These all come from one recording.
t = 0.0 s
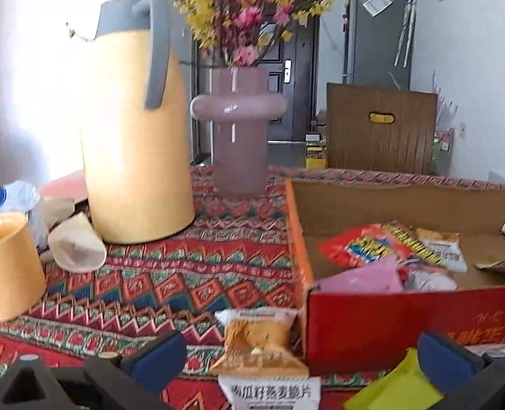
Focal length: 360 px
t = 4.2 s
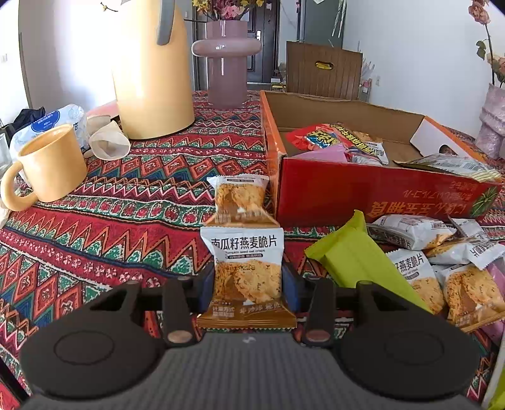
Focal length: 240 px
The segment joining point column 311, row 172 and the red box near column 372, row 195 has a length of 6.4 cm.
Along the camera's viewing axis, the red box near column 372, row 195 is 18.3 cm out.
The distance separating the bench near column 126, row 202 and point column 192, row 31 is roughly 348.4 cm.
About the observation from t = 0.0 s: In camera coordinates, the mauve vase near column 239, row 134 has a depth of 53.2 cm.
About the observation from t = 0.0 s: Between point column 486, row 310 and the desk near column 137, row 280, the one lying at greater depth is the desk near column 137, row 280.
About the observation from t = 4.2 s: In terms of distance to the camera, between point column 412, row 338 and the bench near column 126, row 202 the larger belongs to the bench near column 126, row 202.
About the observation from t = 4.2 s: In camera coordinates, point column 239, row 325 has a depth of 12.1 cm.
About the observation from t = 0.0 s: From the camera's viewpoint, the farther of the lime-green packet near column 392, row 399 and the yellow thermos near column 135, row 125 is the yellow thermos.
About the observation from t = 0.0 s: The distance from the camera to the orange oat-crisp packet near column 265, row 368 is 20.9 cm.
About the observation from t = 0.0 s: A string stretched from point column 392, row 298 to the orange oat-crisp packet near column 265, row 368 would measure 8.9 cm.
